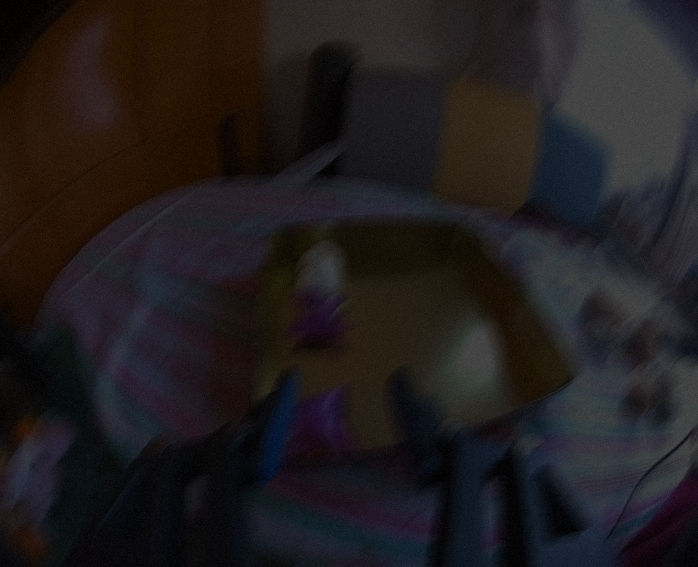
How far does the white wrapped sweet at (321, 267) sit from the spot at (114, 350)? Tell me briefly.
Approximately 28.4 cm.

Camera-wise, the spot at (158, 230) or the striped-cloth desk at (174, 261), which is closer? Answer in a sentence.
That's the striped-cloth desk at (174, 261).

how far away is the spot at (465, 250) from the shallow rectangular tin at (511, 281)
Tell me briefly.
Just about 10.4 cm.

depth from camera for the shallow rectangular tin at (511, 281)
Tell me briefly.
Close to 27.1 cm.

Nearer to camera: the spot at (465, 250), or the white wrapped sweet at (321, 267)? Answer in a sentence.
It looks like the white wrapped sweet at (321, 267) is nearer.

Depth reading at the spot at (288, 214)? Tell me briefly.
46.6 cm or so.

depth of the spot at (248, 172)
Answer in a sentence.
The camera is 113.2 cm from the spot at (248, 172).

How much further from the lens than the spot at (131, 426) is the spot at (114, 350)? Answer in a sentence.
The gap is 5.4 cm.

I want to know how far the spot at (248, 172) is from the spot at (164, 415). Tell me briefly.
Somewhere around 122.7 cm.

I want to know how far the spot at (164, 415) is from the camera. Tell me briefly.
Somewhere near 20.1 cm.

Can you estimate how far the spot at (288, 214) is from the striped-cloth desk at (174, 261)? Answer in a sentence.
That's roughly 22.0 cm.

